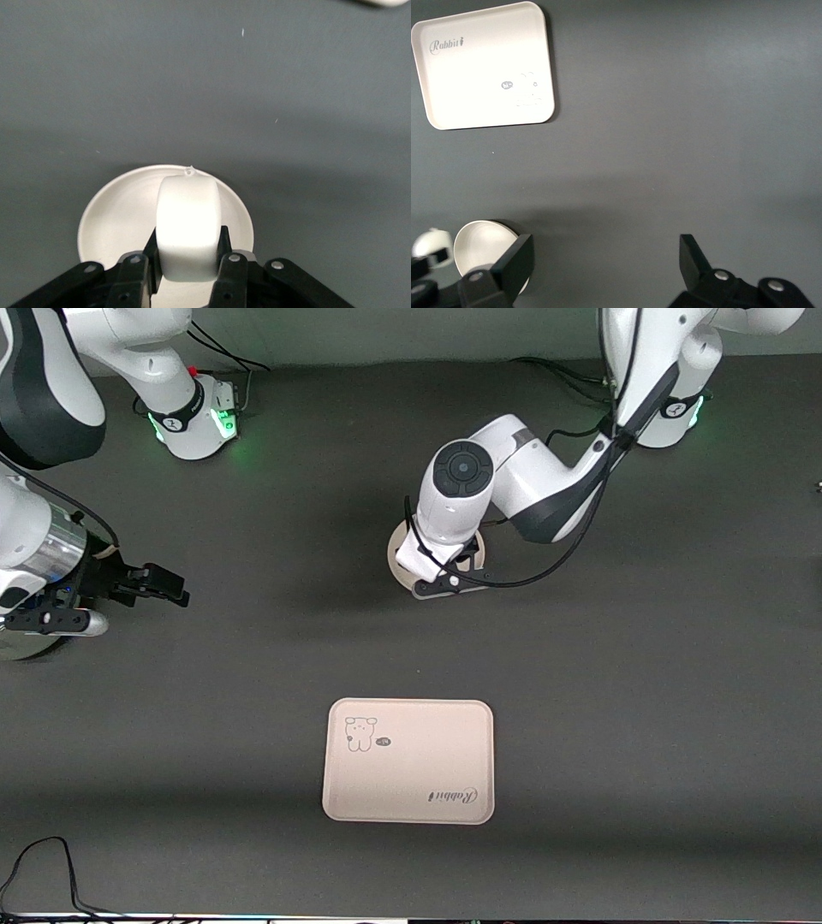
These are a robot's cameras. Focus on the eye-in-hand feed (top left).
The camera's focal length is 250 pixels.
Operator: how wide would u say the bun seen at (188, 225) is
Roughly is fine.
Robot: 0.03 metres
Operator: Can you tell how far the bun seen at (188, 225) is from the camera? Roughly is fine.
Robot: 0.13 metres
